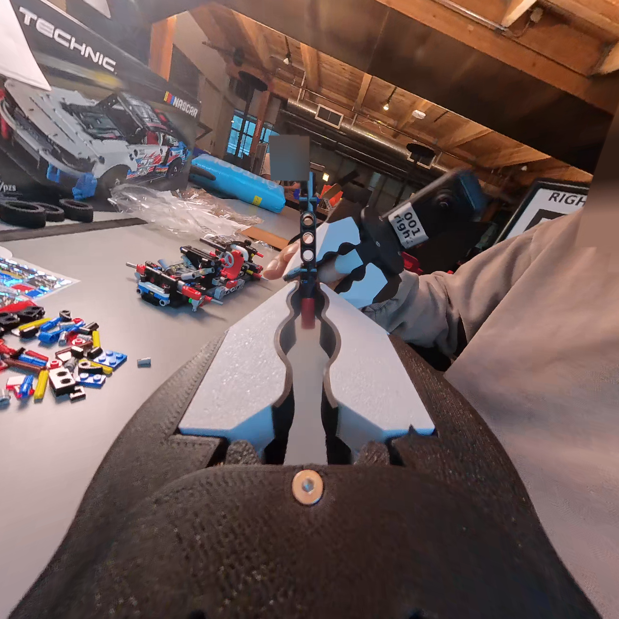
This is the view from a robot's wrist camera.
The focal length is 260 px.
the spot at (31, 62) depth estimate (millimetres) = 302
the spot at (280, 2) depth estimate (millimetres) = 3181
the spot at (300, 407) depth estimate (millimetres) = 242
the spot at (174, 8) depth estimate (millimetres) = 472
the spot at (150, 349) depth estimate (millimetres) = 239
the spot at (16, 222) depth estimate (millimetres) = 343
